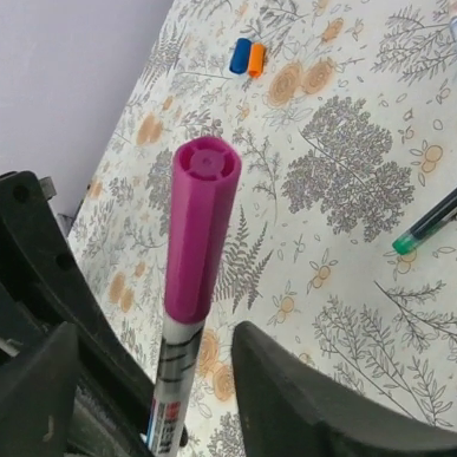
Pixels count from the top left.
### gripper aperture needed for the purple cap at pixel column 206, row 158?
The purple cap at pixel column 206, row 158 is roughly 1 centimeter across.

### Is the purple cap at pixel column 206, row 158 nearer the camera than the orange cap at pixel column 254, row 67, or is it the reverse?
The nearer to the camera, of the purple cap at pixel column 206, row 158 and the orange cap at pixel column 254, row 67, is the purple cap.

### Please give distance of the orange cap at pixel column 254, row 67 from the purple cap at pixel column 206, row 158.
A string stretched from the orange cap at pixel column 254, row 67 to the purple cap at pixel column 206, row 158 would measure 42 centimeters.

